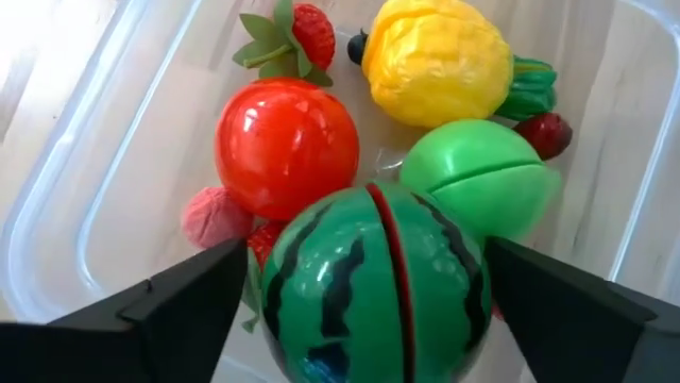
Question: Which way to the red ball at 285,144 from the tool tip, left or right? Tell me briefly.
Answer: Looks like left.

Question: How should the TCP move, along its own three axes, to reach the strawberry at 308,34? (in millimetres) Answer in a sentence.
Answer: I'd say 25mm left, 69mm up and 60mm forward.

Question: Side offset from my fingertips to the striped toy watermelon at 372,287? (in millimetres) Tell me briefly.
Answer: Approximately 3mm left.

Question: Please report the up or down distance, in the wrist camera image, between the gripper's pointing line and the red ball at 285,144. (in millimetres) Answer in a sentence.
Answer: Offset is 32mm up.

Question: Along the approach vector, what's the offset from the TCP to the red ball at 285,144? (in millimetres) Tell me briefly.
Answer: Roughly 17mm.

